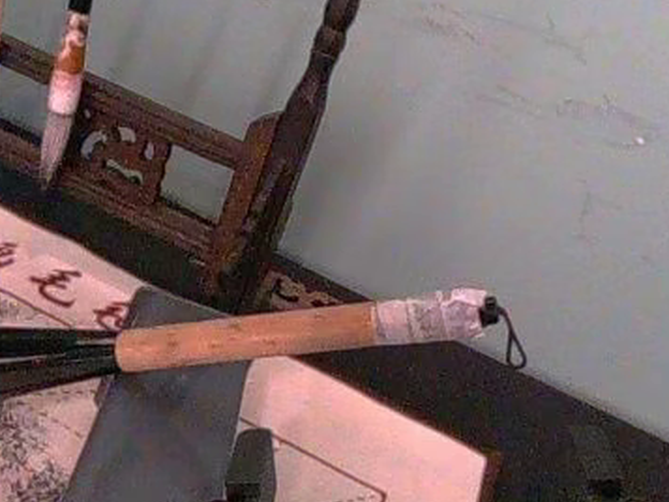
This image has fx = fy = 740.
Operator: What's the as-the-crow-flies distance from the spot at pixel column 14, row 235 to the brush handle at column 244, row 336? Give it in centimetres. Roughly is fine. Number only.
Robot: 22
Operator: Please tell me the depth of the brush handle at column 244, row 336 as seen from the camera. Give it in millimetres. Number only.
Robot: 224
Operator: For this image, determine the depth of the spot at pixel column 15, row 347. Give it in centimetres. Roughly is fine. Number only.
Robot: 24
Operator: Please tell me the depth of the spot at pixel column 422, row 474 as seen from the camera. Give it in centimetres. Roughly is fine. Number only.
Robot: 34
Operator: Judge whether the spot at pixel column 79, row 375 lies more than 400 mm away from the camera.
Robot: No
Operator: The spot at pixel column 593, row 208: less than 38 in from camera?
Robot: Yes
